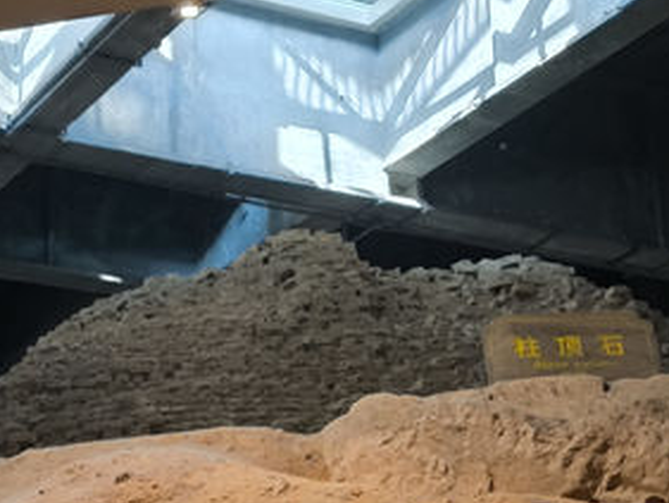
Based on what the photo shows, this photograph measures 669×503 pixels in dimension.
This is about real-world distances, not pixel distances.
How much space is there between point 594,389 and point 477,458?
1.69 ft

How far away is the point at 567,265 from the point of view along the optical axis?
27.5 ft

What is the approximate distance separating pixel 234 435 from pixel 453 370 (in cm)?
432

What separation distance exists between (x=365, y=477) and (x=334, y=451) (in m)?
0.26

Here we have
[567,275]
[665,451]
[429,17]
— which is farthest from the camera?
[567,275]

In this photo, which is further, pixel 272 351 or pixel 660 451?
pixel 272 351

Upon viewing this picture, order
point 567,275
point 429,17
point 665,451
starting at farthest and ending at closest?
point 567,275 → point 429,17 → point 665,451

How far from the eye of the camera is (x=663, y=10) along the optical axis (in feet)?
20.7

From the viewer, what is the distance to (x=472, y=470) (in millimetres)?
3884

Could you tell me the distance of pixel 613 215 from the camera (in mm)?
7529

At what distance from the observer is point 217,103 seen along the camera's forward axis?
834 cm

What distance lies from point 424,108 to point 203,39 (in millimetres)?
1252

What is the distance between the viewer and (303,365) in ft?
30.7

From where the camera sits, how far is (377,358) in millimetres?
9452

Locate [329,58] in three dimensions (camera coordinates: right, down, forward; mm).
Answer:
(-30, -959, 7113)

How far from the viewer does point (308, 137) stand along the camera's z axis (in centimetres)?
842

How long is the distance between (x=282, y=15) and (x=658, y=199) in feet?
6.91

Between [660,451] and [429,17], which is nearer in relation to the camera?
[660,451]

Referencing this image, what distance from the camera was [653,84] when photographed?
672cm

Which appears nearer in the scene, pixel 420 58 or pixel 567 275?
pixel 420 58

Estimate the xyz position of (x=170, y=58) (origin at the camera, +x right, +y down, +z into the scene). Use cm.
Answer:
(-93, -108, 794)

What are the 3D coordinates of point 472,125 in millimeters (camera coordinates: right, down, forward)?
(728, -666, 7627)

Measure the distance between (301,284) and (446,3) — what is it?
3407 mm
